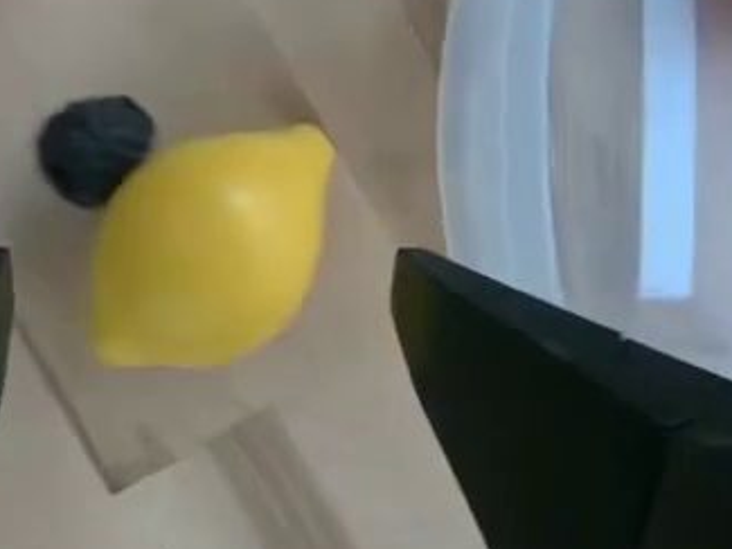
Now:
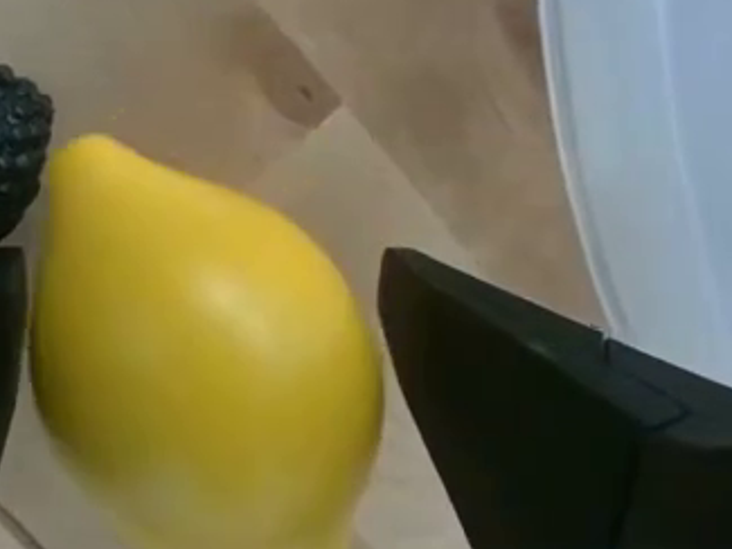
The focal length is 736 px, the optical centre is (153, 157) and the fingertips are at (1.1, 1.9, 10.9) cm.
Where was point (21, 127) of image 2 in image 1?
[137, 135]
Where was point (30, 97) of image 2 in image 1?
[143, 118]
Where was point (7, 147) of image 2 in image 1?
[130, 145]
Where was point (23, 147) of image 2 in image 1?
[138, 148]
